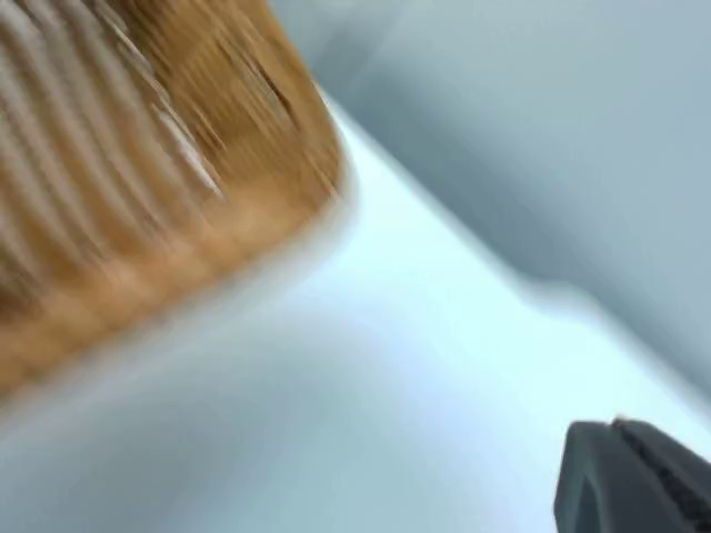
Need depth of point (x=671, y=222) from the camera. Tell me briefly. Relative to the camera, point (x=671, y=222) sits at a depth of 47cm.
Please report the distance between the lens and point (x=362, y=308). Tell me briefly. Along the camera's viewing axis, point (x=362, y=308) is 40cm out.
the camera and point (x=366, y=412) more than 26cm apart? Yes.
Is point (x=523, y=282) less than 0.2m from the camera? No.
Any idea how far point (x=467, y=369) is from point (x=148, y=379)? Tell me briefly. Measured in 3D, the distance from point (x=467, y=369) to point (x=148, y=379) is 19cm.
